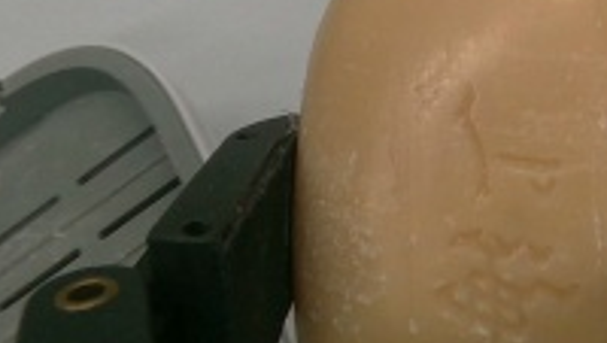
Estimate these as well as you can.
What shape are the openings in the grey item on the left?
They are long, narrow, straight slots.
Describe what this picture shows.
A dark gripper jaw sits against a smooth tan object that looks like a bar of soap with worn embossed markings, with a grey slotted dish on a pale surface behind.
which one is more distant the spot at pixel (241, 192) or the spot at pixel (116, 44)
The spot at pixel (116, 44)
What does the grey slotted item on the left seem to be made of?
Hard plastic
Say the depth of the grey plastic soap dish at (22, 217). A rough figure will do.
19 cm
